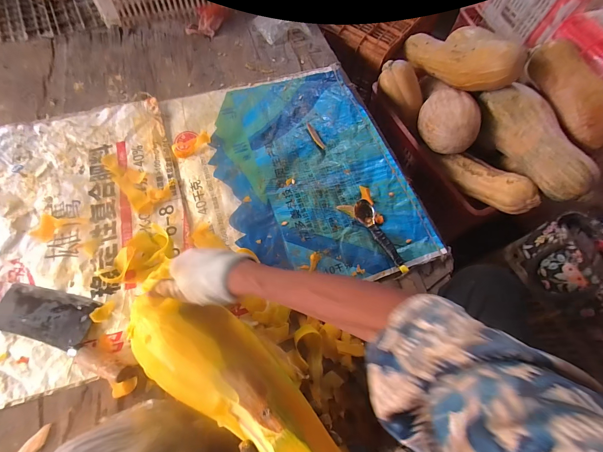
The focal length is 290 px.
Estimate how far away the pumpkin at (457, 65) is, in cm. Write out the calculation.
Opposite edges: (404, 54), (526, 57)
Actual span parallel to the image plane ~ 32.4 cm
Span in pixels = sqrt((526 - 404)**2 + (57 - 54)**2) = 122 px
Depth = focal length * actual span / span in pixels = 290 * 32.4 / 122 = 77.0 cm
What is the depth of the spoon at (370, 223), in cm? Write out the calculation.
Opposite edges: (355, 204), (409, 268)
Actual span parallel to the image plane ~ 16.7 cm
Span in pixels = sqrt((409 - 355)**2 + (268 - 204)**2) = 84 px
Depth = focal length * actual span / span in pixels = 290 * 16.7 / 84 = 57.7 cm
